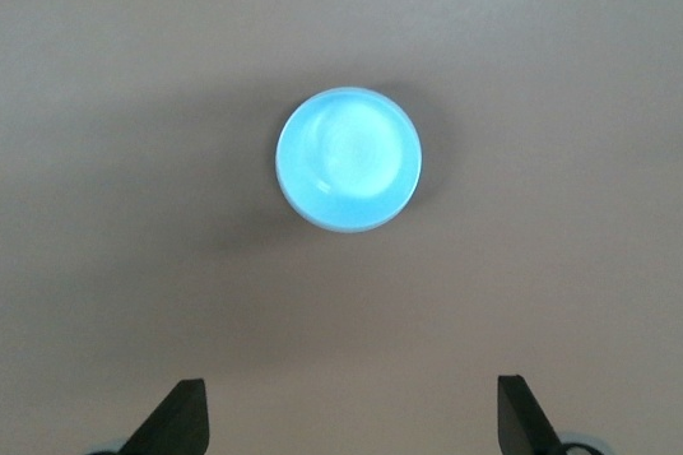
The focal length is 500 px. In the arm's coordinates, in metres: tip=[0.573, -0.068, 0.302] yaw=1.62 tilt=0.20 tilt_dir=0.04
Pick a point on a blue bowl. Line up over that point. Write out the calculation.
Blue bowl: at (348, 157)
Where the gripper would land: (370, 166)
Gap right in the picture ≈ -0.021 m
Gap up in the picture ≈ 0.009 m
Picture right, in the arm's axes = (cos(yaw), sin(yaw)) = (cos(1.62), sin(1.62)) = (-0.049, 0.999)
Picture up, in the arm's axes = (-sin(yaw), cos(yaw)) = (-0.999, -0.049)
Move = gap right × picture right + gap up × picture up = -0.021 × (-0.049, 0.999) + 0.009 × (-0.999, -0.049) = (-0.008, -0.021) m
Goal = tip + move = (0.573, -0.068) + (-0.008, -0.021) = (0.565, -0.089) m
Distance to move = √((-0.008)² + (-0.021)²) = 0.022 m
Lined up before moving (within 0.02 m)? 0.022 ≥ 0.02, so no
